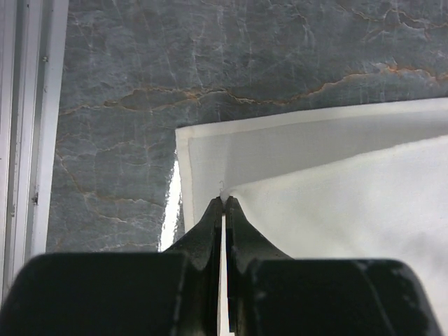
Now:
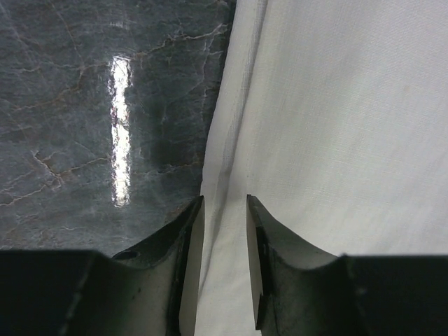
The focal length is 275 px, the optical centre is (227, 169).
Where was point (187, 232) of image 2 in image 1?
on the gripper
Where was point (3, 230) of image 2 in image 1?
out of view
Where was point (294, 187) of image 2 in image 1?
out of view
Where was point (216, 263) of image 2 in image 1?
out of view
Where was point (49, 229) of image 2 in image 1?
out of view
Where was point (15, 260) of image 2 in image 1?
on the gripper
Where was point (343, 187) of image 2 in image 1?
out of view
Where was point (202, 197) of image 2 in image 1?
on the gripper
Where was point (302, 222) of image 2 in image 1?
out of view
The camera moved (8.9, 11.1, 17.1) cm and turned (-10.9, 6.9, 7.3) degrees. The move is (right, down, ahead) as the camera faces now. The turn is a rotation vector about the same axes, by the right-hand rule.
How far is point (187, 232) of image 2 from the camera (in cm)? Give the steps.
Match in image 1: it moves with the camera, so can't triangulate
Depth by eye ≈ 9.6 cm
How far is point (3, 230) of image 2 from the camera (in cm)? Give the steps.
Match in image 1: out of view, so can't triangulate
Depth by eye ≈ 14.4 cm
